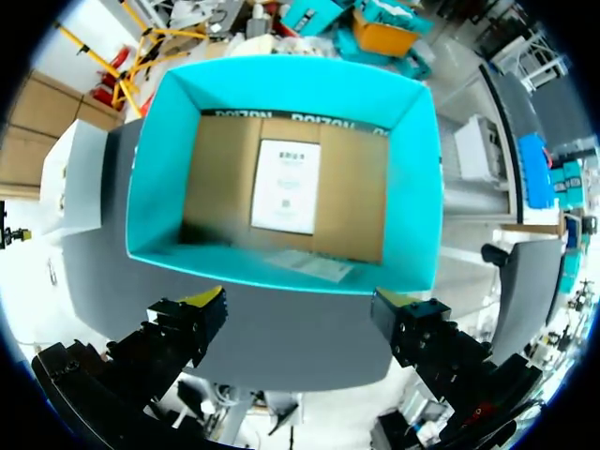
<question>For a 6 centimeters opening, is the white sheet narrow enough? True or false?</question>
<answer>False.</answer>
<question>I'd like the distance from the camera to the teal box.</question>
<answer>~23 centimeters.</answer>
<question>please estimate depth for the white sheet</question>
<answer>~34 centimeters.</answer>
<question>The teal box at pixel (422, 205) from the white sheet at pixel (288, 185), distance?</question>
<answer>~22 centimeters.</answer>
